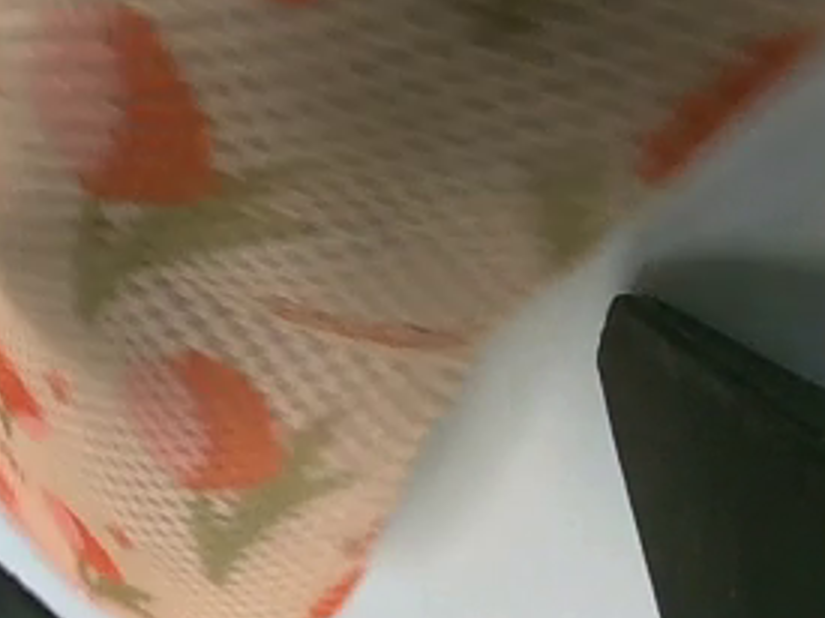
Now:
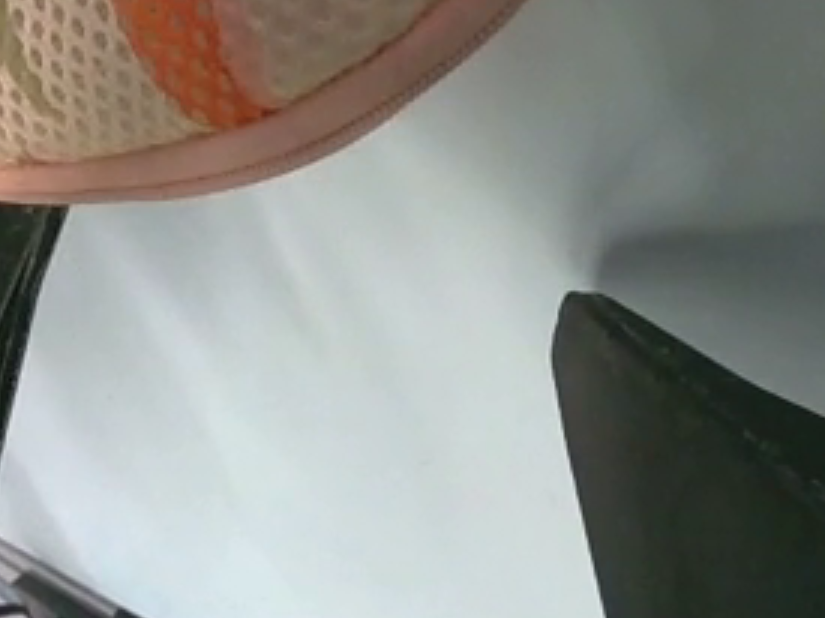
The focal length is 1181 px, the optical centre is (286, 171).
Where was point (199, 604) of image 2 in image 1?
[50, 553]
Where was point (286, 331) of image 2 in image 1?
hidden
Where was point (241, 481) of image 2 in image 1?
hidden
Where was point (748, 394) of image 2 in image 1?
on the gripper
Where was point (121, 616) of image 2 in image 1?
out of view
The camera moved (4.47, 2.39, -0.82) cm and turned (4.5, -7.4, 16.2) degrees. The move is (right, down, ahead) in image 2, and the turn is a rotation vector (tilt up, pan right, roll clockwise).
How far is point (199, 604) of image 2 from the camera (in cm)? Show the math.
Same point in image 1: (50, 553)
Lens distortion: small
Without the rotation = (50, 553) rotated by (-4.5, 7.4, -16.2) degrees = (329, 683)
Parallax in x = 329 - 199 = 130 px
Pixels from centre = 329 - 286 = 43 px
Depth = (focal length * move right - pixels from centre * move ahead) / parallax = (1181 * 4.47 - 43 * (-0.82)) / 130 = (5279.07 - (-35.26)) / 130 = 5314.33 / 130 = 40.9 cm
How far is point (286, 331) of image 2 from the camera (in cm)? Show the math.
Same point in image 1: hidden, so can't triangulate
Depth by eye ≈ 24.4 cm
